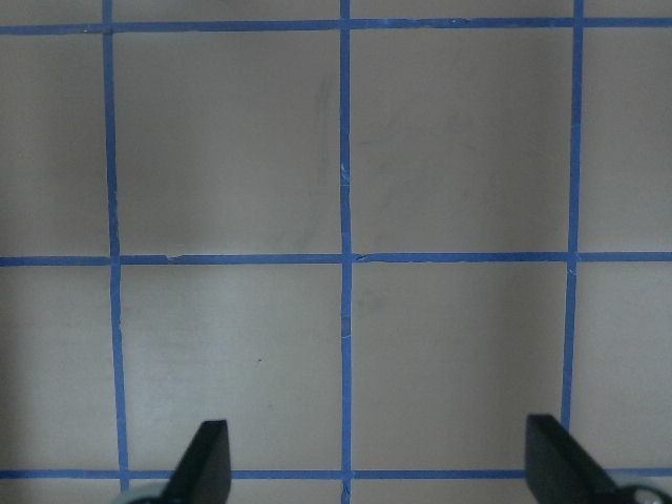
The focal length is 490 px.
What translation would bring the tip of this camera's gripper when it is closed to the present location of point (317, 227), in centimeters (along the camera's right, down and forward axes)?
(-3.7, -8.3, 35.0)

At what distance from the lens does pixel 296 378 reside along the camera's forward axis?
523mm

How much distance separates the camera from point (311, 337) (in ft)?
1.71

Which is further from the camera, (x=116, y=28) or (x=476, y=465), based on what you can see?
(x=476, y=465)

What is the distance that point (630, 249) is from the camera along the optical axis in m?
0.51

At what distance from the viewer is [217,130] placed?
0.50 meters

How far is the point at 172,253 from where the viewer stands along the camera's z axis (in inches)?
20.20

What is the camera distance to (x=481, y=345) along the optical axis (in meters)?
0.52

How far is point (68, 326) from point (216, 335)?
160 millimetres

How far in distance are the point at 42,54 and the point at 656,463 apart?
787 mm

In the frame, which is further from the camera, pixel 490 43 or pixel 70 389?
pixel 70 389

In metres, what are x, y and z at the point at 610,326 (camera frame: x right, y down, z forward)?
(0.286, 0.082, 0.516)

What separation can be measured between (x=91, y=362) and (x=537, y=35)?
0.58 meters

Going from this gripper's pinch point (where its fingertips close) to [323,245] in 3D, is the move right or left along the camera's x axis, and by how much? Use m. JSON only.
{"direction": "left", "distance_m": 0.030}

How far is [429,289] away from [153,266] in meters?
0.29

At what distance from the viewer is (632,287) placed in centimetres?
51.2

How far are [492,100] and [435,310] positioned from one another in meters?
0.23

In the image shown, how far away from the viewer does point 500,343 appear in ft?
1.70

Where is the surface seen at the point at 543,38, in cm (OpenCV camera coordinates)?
(20.4, -21.4, 49.2)

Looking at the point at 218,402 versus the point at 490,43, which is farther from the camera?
the point at 218,402

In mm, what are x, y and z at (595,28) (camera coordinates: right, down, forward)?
(258, -224, 491)

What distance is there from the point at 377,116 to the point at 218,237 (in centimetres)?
20.8

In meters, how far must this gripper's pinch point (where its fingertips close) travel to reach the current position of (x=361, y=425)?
0.39

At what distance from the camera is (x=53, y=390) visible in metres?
0.53

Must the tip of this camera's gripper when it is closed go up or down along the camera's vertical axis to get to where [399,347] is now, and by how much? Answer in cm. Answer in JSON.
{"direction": "down", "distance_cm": 4.5}
